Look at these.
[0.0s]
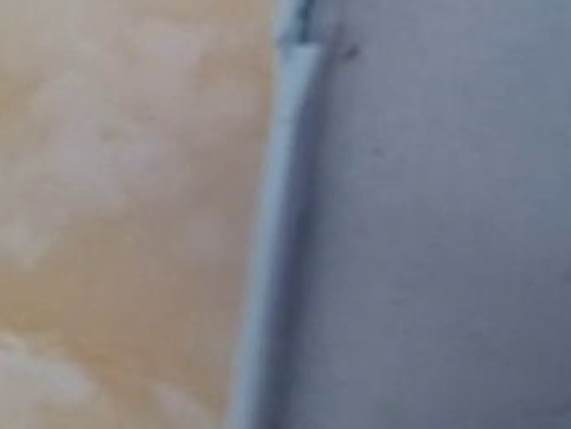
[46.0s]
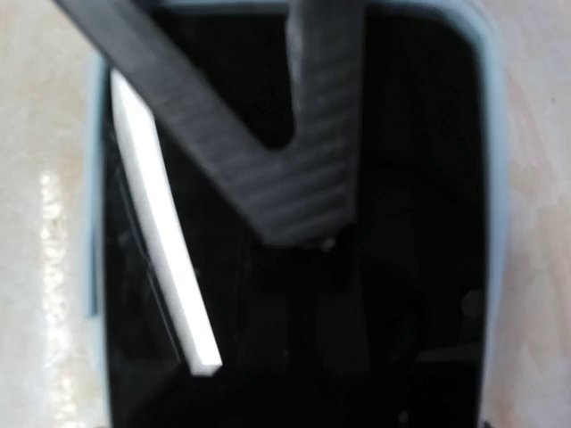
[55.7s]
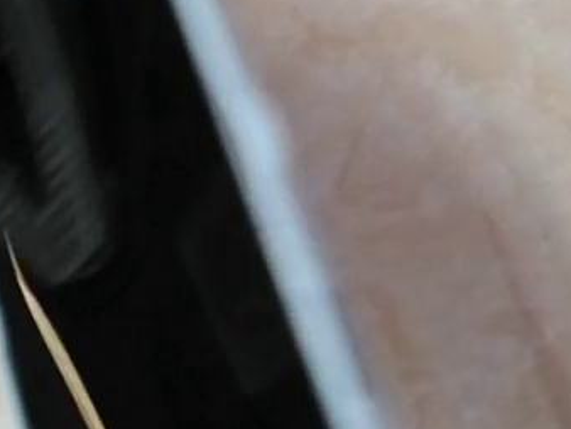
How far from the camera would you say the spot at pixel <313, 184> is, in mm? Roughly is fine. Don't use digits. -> Four hundred one millimetres
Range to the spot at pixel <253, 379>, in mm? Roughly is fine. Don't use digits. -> One hundred fifty millimetres
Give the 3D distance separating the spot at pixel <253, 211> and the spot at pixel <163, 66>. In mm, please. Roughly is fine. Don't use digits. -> Thirty-seven millimetres
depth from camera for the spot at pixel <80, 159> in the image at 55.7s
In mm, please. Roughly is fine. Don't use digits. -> One hundred sixty-three millimetres
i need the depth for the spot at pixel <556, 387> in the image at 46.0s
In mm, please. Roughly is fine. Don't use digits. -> One hundred forty-five millimetres
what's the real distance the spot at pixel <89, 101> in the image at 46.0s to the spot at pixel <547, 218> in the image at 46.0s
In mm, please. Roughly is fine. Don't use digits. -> One hundred eighty-five millimetres
